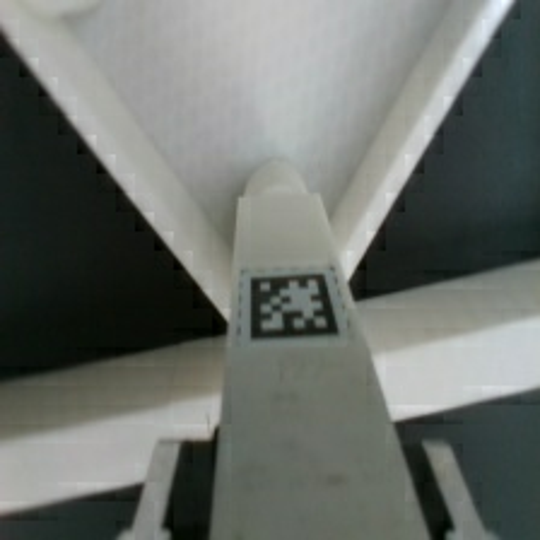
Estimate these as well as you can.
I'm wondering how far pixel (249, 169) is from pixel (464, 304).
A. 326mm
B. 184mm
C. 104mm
C
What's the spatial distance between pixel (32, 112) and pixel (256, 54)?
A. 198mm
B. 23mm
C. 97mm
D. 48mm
C
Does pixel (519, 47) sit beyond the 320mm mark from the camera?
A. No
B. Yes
A
